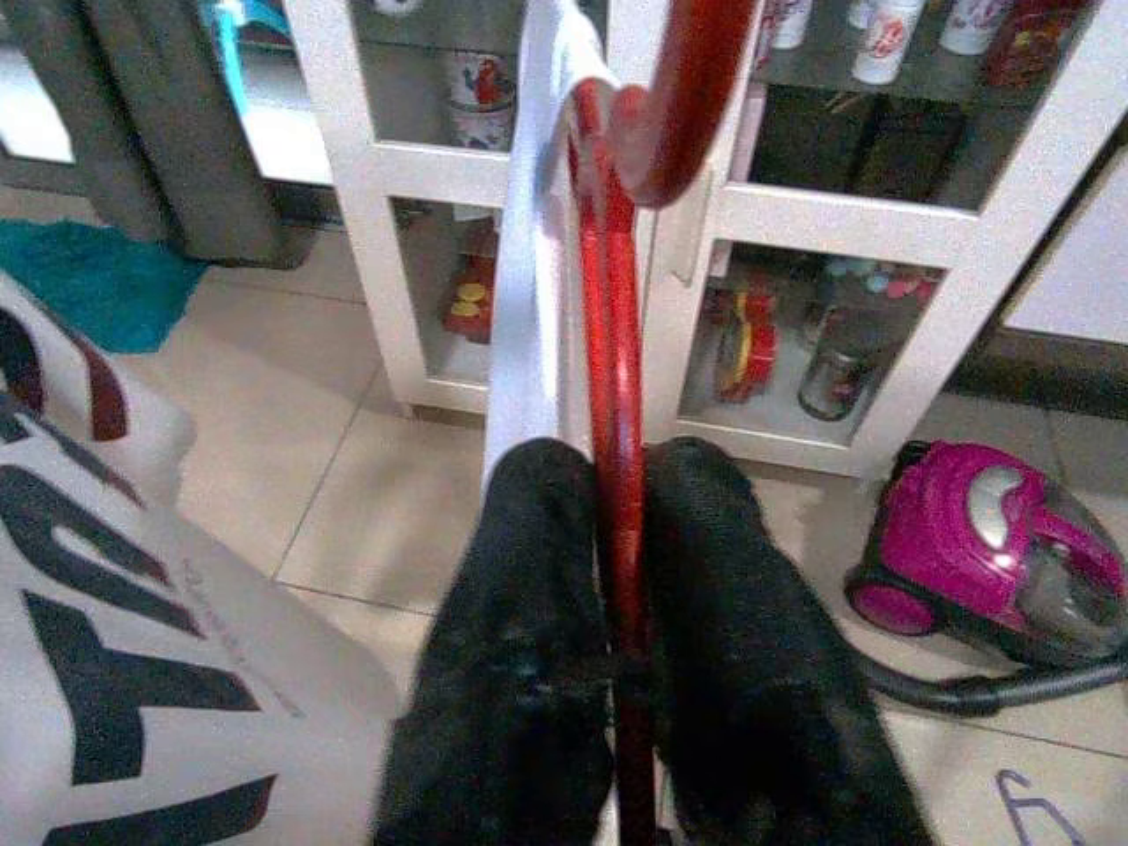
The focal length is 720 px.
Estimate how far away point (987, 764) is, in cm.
81.4
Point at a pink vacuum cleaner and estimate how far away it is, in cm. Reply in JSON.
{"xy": [984, 556], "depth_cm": 76.7}
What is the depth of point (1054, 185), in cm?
60.9
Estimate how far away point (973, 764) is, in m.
0.813
